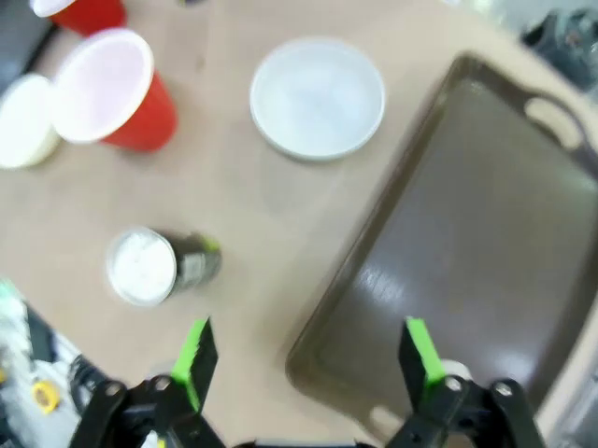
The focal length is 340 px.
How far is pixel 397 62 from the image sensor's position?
32.0 cm

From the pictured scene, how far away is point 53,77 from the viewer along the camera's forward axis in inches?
13.01

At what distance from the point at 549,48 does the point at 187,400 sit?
1.477 m

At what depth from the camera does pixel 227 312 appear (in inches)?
12.30

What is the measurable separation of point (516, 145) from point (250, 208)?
0.953 feet

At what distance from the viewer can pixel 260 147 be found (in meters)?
0.318

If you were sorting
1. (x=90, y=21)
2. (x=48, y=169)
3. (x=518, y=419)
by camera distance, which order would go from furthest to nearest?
(x=48, y=169), (x=90, y=21), (x=518, y=419)

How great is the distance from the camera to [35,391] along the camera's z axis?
0.445 m

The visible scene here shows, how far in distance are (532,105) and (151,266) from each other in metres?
0.416

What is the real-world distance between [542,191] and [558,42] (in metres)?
1.087

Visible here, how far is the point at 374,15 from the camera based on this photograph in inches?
12.76

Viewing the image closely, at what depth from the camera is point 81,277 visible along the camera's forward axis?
0.318 metres

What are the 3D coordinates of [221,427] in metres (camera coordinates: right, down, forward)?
(-0.082, 0.208, 0.308)

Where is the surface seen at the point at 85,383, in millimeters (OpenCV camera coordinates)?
(-357, 255, 445)

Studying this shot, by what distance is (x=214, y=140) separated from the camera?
32.0 cm

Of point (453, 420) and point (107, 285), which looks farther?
point (107, 285)

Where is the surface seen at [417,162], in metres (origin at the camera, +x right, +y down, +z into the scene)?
(0.112, -0.065, 0.308)

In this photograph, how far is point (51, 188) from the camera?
0.323m

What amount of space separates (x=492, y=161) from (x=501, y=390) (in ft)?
0.958

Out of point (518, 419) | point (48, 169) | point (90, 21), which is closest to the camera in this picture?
point (518, 419)

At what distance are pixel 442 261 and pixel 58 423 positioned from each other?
71.0 centimetres

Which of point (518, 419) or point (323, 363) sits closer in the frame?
point (518, 419)

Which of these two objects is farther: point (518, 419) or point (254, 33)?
point (254, 33)
